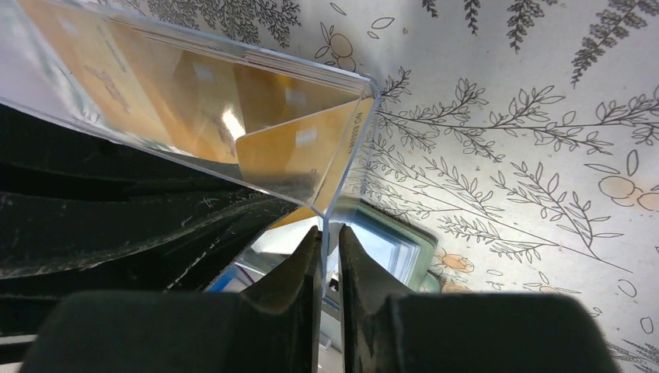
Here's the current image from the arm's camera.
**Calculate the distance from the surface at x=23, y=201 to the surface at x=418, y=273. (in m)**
Somewhere around 0.196 metres.

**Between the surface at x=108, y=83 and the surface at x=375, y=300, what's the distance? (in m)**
I get 0.172 metres.

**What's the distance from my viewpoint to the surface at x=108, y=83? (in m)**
Roughly 0.166 metres.

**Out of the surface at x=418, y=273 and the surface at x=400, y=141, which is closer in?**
That would be the surface at x=400, y=141.

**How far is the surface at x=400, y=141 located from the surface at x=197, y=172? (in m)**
That's roughly 0.085 metres.

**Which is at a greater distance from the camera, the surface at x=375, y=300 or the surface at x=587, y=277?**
The surface at x=587, y=277 is the more distant one.

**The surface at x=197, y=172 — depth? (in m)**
It's 0.128 metres away.

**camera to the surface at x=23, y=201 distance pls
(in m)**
Looks like 0.083 metres.

